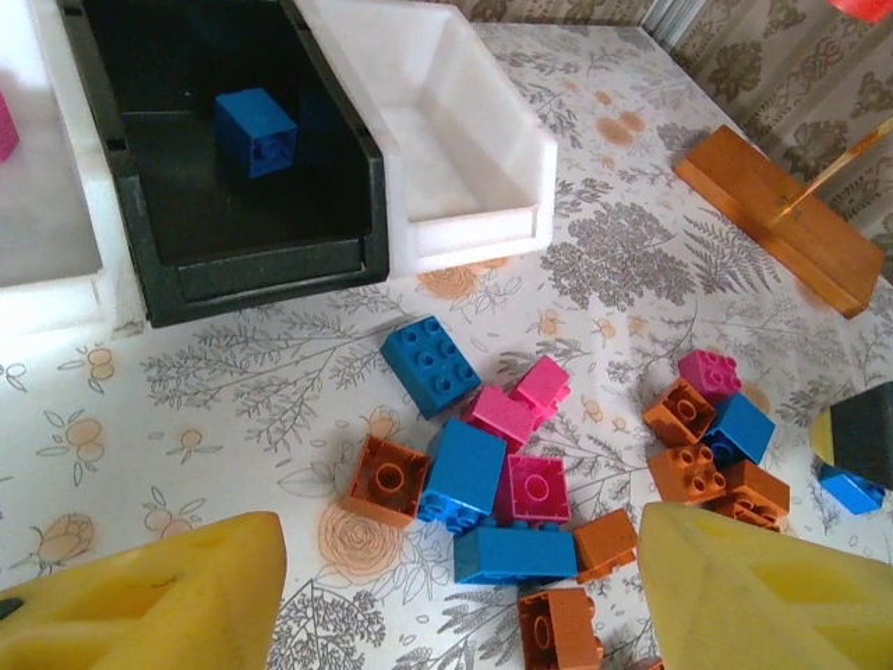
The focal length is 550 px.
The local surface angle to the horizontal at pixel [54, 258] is 2 degrees.
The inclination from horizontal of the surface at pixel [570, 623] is 2 degrees.
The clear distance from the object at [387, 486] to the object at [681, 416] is 0.151 m.
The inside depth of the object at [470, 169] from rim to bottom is 0.076 m.
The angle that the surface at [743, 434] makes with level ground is 1 degree.
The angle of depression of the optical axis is 52 degrees.
